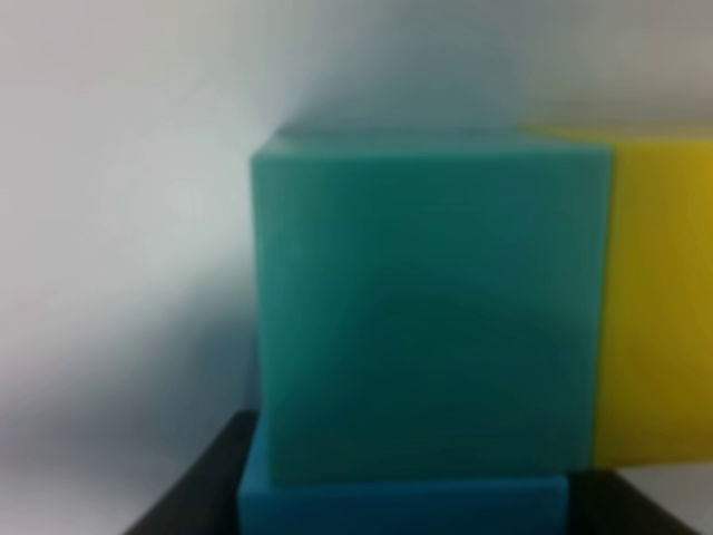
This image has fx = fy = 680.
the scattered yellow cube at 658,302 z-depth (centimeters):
8.6
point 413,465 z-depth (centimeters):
8.7
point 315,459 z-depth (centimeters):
8.5
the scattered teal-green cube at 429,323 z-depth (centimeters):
8.1
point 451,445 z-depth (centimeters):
8.6
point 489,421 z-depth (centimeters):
8.6
